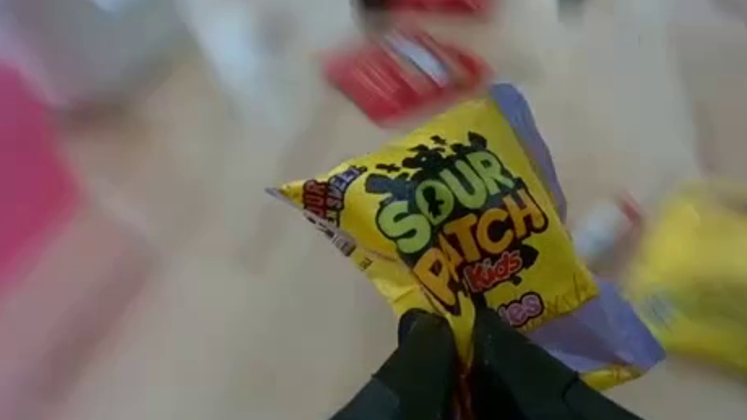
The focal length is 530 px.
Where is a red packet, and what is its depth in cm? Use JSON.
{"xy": [400, 73], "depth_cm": 29.4}
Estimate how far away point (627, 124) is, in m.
0.247
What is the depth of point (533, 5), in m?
0.340
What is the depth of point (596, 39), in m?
0.302
